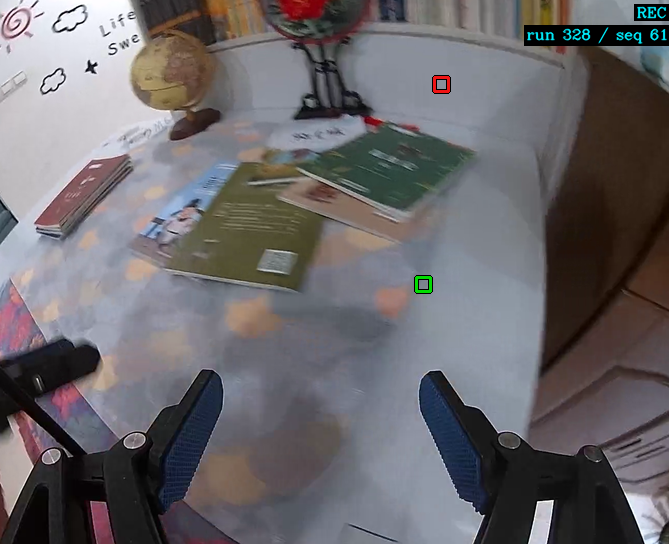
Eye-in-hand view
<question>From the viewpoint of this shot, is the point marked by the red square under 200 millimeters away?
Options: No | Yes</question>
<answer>No</answer>
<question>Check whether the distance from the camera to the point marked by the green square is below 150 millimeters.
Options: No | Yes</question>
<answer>No</answer>
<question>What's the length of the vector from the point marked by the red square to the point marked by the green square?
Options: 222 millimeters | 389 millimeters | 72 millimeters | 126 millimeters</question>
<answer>389 millimeters</answer>
